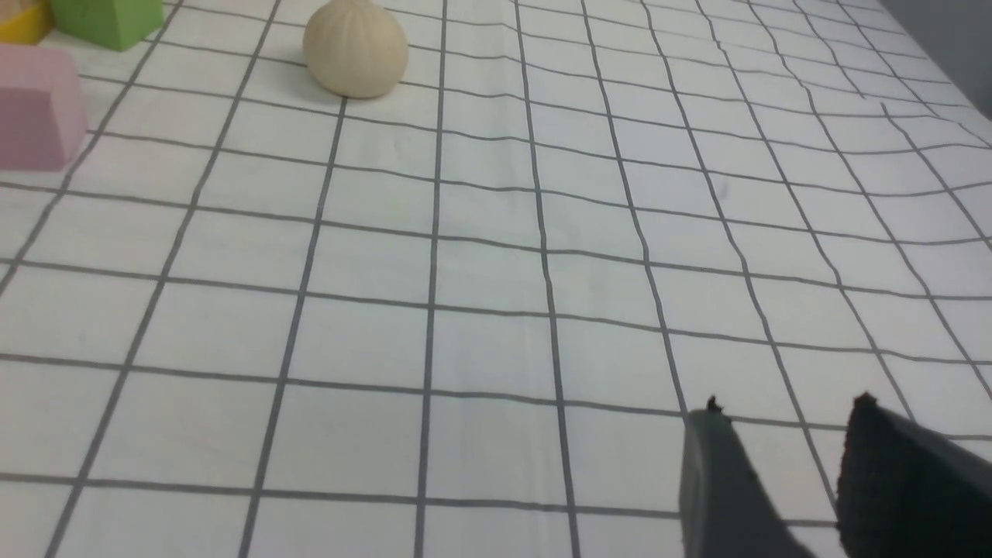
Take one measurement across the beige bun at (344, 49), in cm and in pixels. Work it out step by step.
Physical size ≈ 5.1 cm
Opposite edges: (303, 49), (408, 49)
Size in pixels = 408 − 303 = 105 px
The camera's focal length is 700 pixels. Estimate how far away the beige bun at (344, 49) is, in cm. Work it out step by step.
Distance from the camera = focal length × physical size / size in pixels = 700 × 5.1 / 105 = 34.0 cm
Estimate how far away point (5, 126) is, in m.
0.264
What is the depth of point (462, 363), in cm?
25.7
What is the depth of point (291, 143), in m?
0.325
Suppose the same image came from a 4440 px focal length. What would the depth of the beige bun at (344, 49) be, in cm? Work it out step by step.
Distance from the camera = focal length × physical size / size in pixels = 4440 × 5.1 / 105 = 215.7 cm
